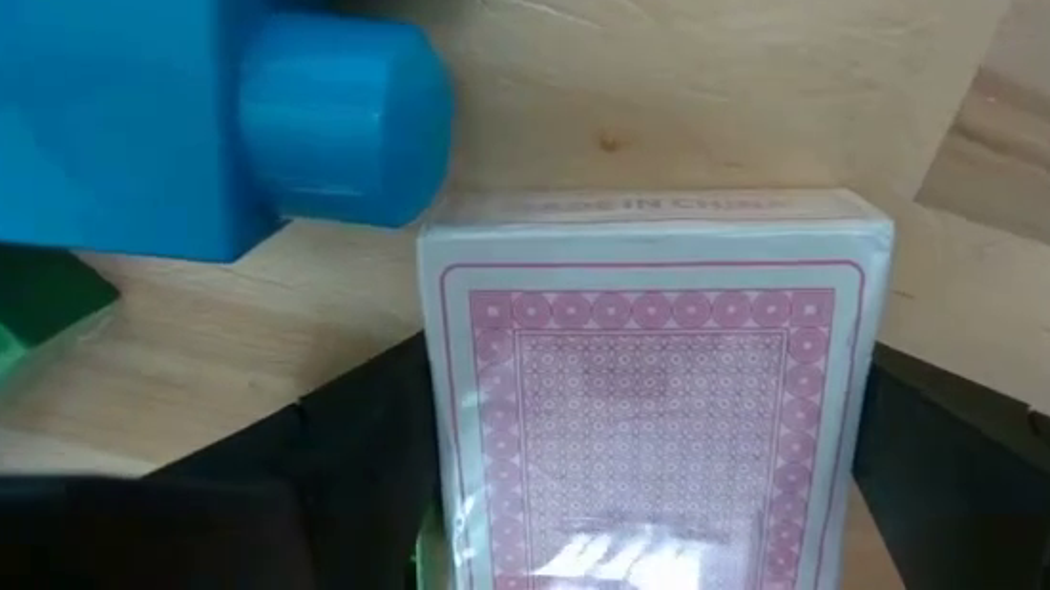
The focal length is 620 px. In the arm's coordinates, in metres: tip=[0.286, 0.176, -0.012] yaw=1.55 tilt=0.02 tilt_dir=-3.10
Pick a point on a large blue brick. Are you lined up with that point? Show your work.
Large blue brick: pixel (184, 75)
Spot straight below the gripper: (644, 356)
Error right in the image ≈ -0.051 m
Error up in the image ≈ 0.050 m
Image right, in the arm's axes = (cos(yaw), sin(yaw)) = (cos(1.55), sin(1.55)) = (0.021, 1.000)
Image up, in the arm's axes = (-sin(yaw), cos(yaw)) = (-1.000, 0.021)
Move = error right × image right + error up × image up = -0.051 × (0.021, 1.000) + 0.050 × (-1.000, 0.021) = (-0.051, -0.050) m
New position = tip + move = (0.286, 0.176) + (-0.051, -0.050) = (0.235, 0.126) m
Distance to move = √((-0.051)² + (-0.050)²) = 0.071 m
Lined up (within 0.02 m)? 0.071 ≥ 0.02, so no
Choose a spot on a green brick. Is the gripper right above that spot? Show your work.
Green brick: pixel (20, 333)
Spot straight below the gripper: (644, 356)
Error right in the image ≈ -0.091 m
Error up in the image ≈ 0.013 m
Image right, in the arm's axes = (cos(yaw), sin(yaw)) = (cos(1.55), sin(1.55)) = (0.021, 1.000)
Image up, in the arm's axes = (-sin(yaw), cos(yaw)) = (-1.000, 0.021)
Move = error right × image right + error up × image up = -0.091 × (0.021, 1.000) + 0.013 × (-1.000, 0.021) = (-0.015, -0.091) m
New position = tip + move = (0.286, 0.176) + (-0.015, -0.091) = (0.271, 0.085) m
Distance to move = √((-0.015)² + (-0.091)²) = 0.092 m
Lined up (within 0.02 m)? 0.092 ≥ 0.02, so no
